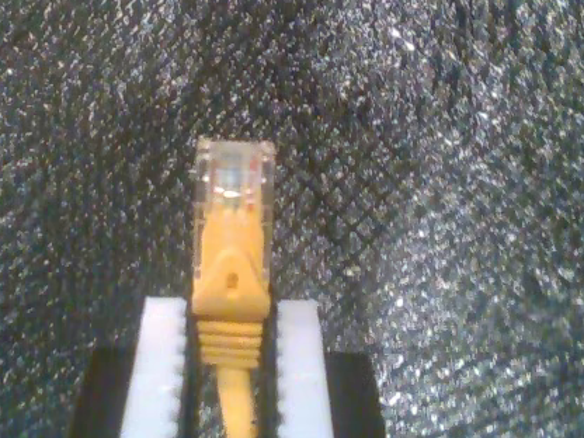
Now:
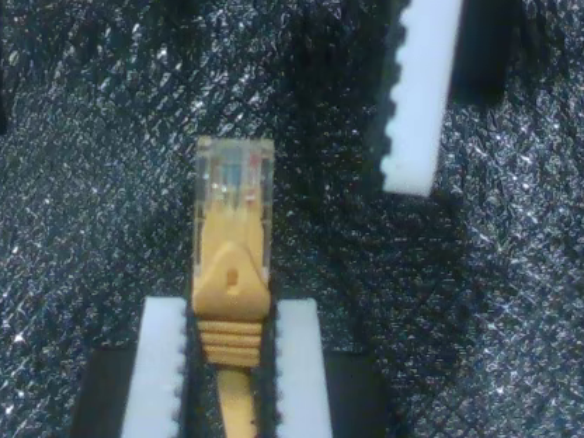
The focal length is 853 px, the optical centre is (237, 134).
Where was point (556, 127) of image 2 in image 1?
[531, 39]
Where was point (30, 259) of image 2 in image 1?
out of view
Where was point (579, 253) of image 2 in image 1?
[537, 164]
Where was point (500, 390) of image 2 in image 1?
[447, 288]
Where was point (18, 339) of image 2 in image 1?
out of view
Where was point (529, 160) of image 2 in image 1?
[501, 71]
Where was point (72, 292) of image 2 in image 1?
[32, 166]
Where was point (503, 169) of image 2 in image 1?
[475, 77]
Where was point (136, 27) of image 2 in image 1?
out of view
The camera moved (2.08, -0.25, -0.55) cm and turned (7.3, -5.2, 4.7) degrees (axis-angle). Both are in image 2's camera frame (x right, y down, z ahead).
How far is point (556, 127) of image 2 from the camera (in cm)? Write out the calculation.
In image 1: (531, 39)
Lens distortion: small
With the camera's turn undone = (531, 39) rotated by (-7.3, 5.2, -4.7) degrees = (613, 119)
Disparity in x = 613 - 556 = 57 px
Pixels from centre = 613 - 237 = 376 px
Depth = (focal length * move right - pixels from centre * move ahead) / disparity = (853 * 2.08 - 376 * (-0.55)) / 57 = (1774.24 - (-206.8)) / 57 = 1981.04 / 57 = 34.8 cm
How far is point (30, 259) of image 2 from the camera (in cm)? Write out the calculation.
In image 1: out of view, so can't triangulate
Depth ~ 38.2 cm
